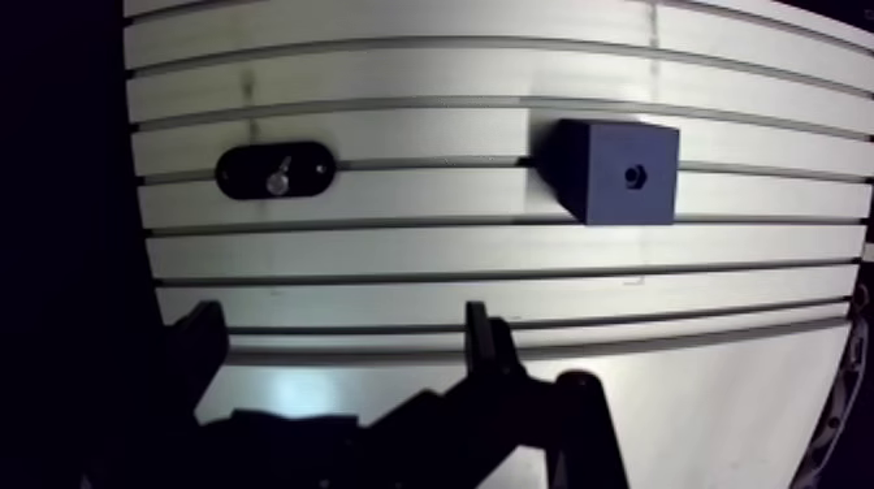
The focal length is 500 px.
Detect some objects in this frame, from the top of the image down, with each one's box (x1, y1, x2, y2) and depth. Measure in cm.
- dark blue block: [533, 120, 679, 225]; 33.8 cm
- black oval plate: [215, 142, 337, 200]; 38.8 cm
- metal bolt: [267, 156, 291, 196]; 35.1 cm

